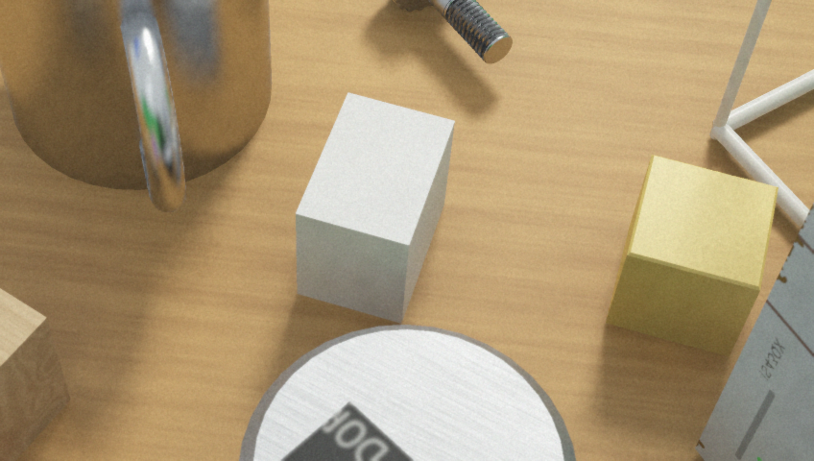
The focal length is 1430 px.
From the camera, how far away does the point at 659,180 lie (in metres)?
0.41

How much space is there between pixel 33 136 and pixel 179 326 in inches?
3.08

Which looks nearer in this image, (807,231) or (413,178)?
(807,231)

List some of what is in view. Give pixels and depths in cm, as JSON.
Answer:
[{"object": "mug", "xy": [94, 93], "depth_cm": 40.2}]

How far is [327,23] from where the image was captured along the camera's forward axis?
483 mm

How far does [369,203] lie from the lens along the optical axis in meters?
0.39

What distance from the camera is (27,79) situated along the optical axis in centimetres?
41.0

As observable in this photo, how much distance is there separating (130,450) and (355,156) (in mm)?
102

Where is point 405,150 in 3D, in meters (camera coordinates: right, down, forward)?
(0.000, -0.023, 0.402)

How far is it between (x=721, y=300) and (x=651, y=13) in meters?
0.14

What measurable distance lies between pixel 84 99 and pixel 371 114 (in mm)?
81

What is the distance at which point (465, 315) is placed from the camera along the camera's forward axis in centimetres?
41.9

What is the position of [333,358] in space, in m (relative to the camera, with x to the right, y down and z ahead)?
(-0.019, 0.033, 0.368)

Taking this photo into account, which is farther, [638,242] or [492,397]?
[638,242]

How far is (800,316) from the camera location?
12.72 inches

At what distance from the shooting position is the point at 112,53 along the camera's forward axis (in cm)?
38.8

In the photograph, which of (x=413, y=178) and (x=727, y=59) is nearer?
(x=413, y=178)

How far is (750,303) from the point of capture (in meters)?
0.39
